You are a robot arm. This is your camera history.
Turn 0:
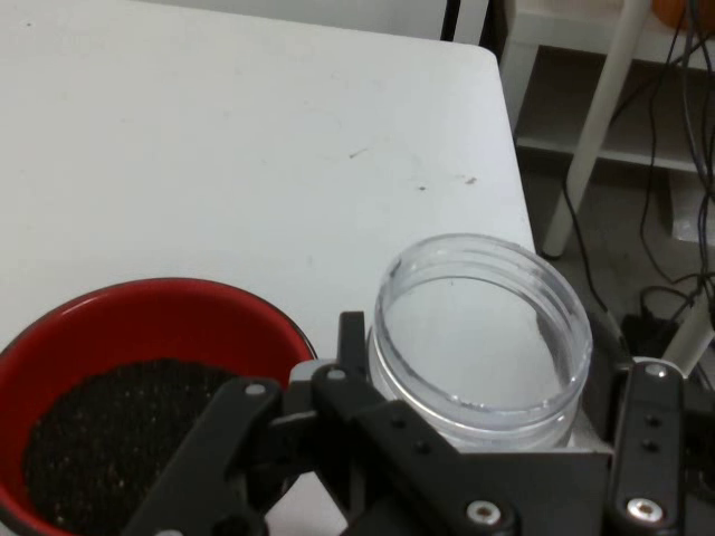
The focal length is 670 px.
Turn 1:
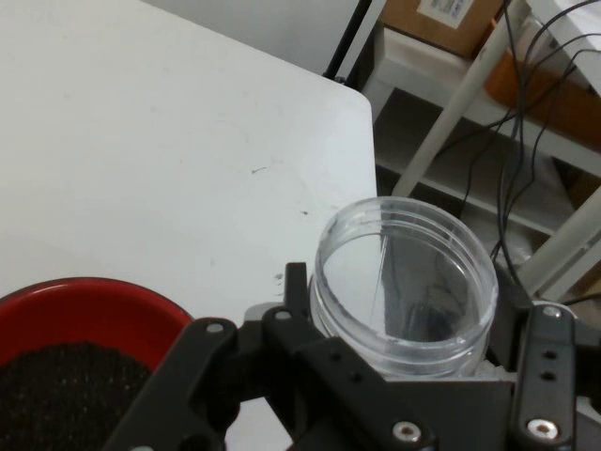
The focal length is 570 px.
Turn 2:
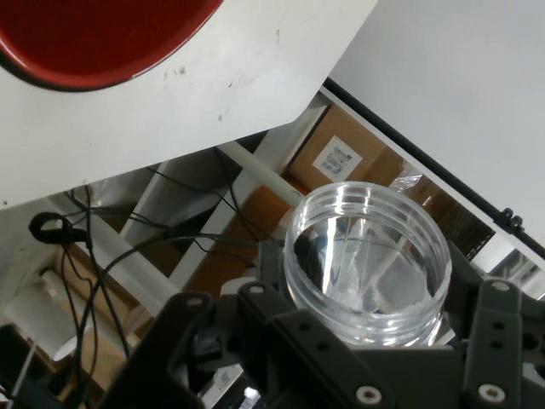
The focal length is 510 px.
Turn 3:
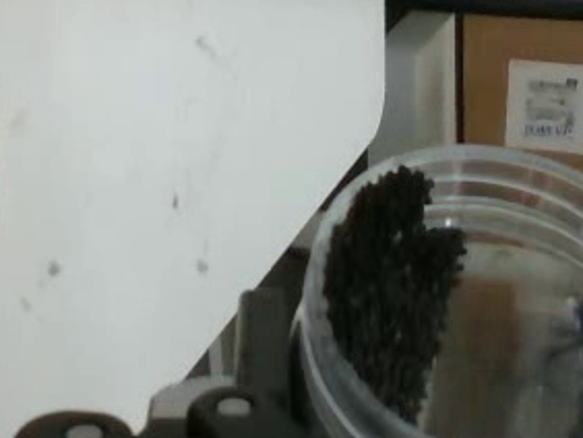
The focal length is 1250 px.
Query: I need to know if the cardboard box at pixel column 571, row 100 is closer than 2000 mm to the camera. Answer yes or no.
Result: Yes
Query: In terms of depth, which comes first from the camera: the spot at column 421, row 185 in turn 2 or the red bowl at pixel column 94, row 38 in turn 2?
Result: red bowl at pixel column 94, row 38 in turn 2
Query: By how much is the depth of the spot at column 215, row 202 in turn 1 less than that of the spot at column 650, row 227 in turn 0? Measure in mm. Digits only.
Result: 927
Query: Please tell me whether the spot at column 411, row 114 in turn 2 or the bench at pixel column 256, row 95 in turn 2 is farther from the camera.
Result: spot at column 411, row 114 in turn 2
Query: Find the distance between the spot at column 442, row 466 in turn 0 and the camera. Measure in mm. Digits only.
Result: 106
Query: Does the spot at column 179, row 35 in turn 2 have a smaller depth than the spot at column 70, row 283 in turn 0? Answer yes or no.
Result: Yes
